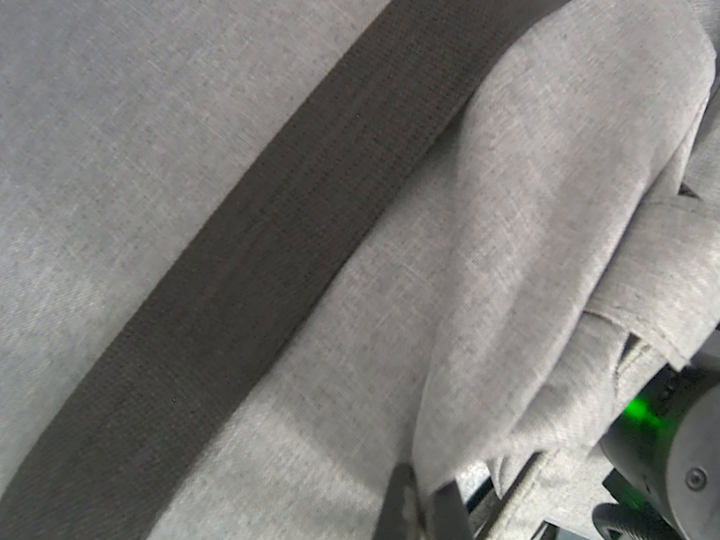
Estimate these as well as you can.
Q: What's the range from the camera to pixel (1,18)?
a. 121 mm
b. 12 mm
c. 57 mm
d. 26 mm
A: a. 121 mm
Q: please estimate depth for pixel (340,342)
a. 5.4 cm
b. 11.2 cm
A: b. 11.2 cm
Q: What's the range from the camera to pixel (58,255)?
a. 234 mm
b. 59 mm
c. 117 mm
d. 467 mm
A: c. 117 mm
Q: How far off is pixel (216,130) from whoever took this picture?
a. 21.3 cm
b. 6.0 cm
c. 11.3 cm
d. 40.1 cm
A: c. 11.3 cm
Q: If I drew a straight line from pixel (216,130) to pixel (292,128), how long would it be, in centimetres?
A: 1.8 cm
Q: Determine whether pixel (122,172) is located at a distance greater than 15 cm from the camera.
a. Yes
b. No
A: b. No
